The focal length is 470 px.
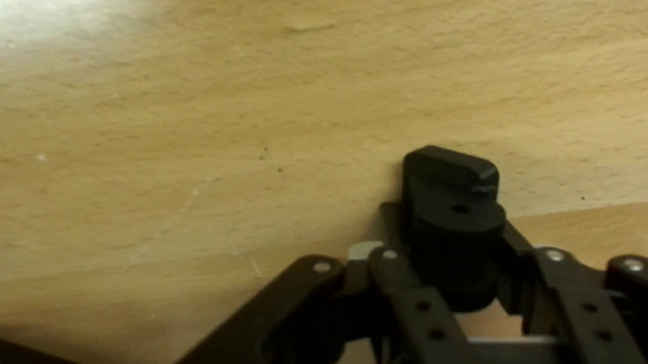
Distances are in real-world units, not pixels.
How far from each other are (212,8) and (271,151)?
0.05 m

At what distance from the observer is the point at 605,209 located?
165mm

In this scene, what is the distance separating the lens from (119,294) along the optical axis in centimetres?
19.0

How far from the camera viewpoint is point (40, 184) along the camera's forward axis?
173mm

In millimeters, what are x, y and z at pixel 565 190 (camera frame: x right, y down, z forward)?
(87, 3, 163)

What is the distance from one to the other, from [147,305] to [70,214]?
0.05 m

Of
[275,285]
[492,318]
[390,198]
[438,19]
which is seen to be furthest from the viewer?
[492,318]

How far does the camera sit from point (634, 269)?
11.3cm

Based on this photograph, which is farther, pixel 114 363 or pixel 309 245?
pixel 114 363

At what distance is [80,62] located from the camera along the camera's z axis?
15.5 centimetres

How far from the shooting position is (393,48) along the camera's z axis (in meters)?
0.15

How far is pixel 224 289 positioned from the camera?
0.614ft

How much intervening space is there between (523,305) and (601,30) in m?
0.09

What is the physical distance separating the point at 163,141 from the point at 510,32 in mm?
121

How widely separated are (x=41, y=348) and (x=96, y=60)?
126 mm

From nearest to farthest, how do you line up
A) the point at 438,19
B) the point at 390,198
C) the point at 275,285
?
the point at 275,285 < the point at 438,19 < the point at 390,198

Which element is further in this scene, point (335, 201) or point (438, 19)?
point (335, 201)

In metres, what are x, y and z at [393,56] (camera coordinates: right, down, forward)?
(0.023, -0.041, 0.148)

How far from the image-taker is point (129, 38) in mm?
151

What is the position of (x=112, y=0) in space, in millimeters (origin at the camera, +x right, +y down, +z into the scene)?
(-64, -56, 146)

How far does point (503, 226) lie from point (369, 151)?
0.169 feet

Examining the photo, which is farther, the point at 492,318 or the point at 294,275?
the point at 492,318

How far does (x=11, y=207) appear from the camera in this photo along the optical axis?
0.580ft
